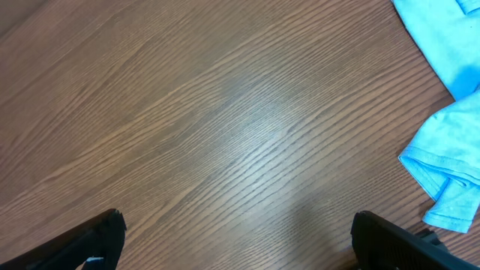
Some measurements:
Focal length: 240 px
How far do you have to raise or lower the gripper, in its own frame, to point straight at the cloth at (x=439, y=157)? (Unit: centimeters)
down: 8.1

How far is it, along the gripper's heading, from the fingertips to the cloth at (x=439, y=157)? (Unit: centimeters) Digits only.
19.2

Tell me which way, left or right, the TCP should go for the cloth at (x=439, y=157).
right

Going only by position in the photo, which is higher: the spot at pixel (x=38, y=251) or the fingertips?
the fingertips

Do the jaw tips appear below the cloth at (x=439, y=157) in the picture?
yes

